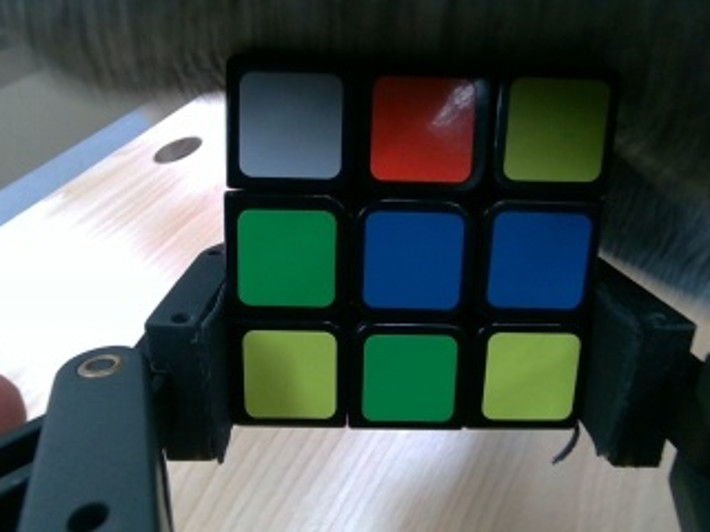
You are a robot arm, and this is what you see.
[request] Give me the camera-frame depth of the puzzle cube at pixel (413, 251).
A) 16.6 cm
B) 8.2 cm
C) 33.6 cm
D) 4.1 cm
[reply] B)
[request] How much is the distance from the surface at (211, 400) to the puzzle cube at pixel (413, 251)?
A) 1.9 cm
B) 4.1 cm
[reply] B)
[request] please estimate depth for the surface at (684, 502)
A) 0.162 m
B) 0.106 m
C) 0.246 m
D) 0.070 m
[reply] D)
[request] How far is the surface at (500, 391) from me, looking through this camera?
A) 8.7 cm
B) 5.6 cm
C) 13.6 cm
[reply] A)
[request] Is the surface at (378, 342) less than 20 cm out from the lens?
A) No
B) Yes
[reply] B)
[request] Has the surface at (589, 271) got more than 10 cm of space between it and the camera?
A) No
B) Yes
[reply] A)
